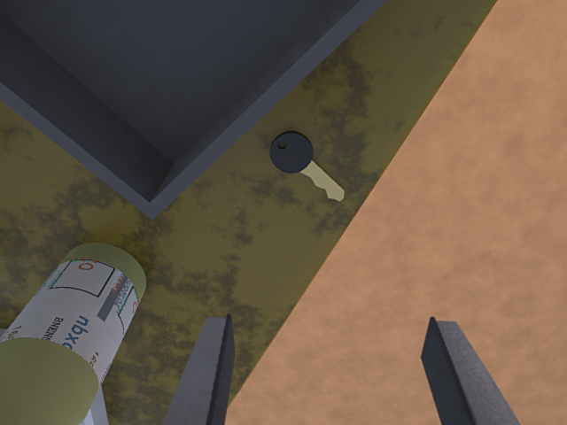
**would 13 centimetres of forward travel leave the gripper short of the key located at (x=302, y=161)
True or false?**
False

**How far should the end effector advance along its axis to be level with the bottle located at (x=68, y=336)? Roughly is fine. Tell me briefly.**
Looks like 4 centimetres.

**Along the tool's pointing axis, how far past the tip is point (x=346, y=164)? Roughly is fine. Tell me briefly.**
11 centimetres forward.

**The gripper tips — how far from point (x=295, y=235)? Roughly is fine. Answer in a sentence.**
I estimate 11 centimetres.

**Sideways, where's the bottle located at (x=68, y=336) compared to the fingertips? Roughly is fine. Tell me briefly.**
10 centimetres to the left, approximately.

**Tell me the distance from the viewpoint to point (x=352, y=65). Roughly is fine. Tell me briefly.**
About 18 centimetres from the camera.

